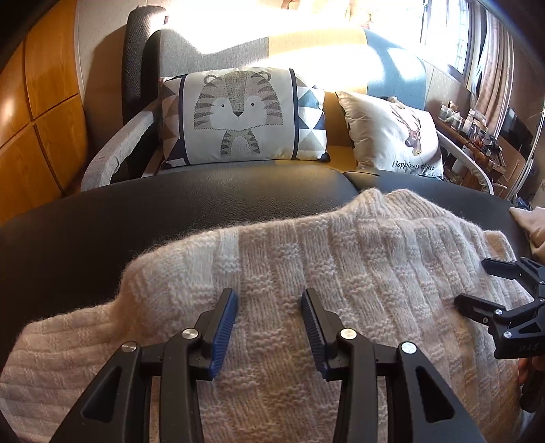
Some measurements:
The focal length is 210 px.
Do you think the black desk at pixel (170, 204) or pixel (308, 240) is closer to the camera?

Pixel (308, 240)

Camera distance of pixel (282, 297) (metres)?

0.122 metres

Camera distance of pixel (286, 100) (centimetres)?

49.8 centimetres

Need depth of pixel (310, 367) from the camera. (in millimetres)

95 millimetres

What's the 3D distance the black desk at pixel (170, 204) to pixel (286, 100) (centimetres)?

48.9 centimetres

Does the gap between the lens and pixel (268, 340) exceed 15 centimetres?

Nope

